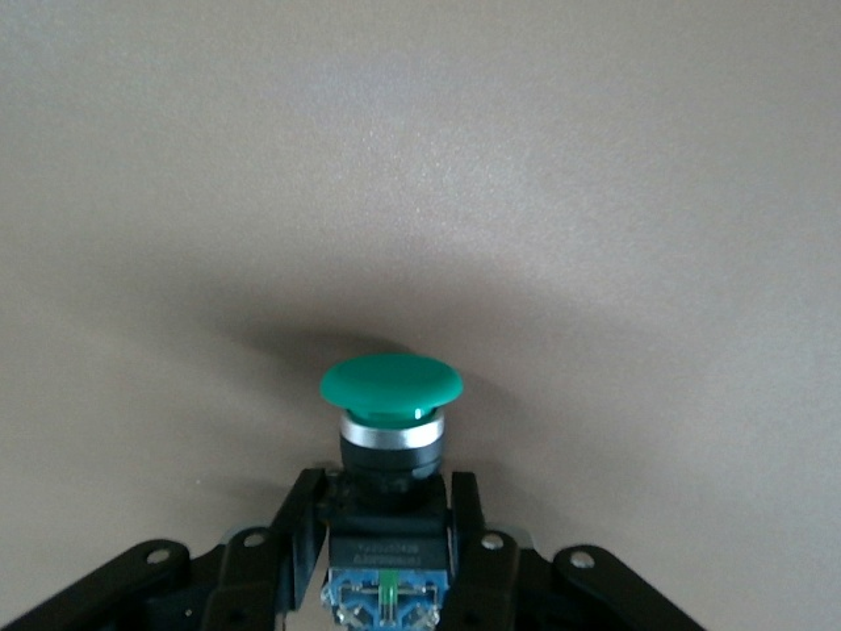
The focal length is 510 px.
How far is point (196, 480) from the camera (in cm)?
16.5
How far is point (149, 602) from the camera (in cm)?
9.9
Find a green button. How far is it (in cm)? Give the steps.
Location: (386, 391)
Edge pixels: (321, 391), (461, 391)
Size in pixels = 461 - 321 = 140 px
Actual size: about 3.8 cm
Distance = focal length * actual size / size in pixels = 510 * 3.8 / 140 = 13.8 cm
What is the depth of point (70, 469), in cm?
16.5
